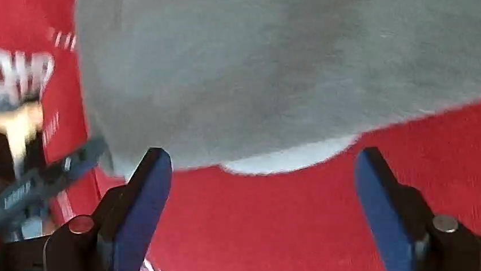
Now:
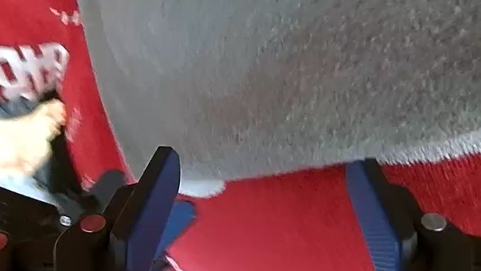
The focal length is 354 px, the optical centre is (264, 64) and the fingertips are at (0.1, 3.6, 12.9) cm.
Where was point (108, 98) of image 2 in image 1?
[89, 109]
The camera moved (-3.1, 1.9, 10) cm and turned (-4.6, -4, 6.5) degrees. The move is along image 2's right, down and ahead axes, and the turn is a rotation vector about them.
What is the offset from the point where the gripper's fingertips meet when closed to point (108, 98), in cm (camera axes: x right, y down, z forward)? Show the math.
Match in image 1: (89, 109)
Lens distortion: too large to triangulate
Estimated depth ≈ 27.1 cm
Right of the camera ≈ -12.9 cm
Down from the camera ≈ 2.8 cm
Offset = (right, down, depth) - fingertips = (-12.9, 2.8, 27.1) - (0.1, 3.6, 12.9) = (-13.0, -0.8, 14.2) cm
Would closing now pinch that exact spot? no
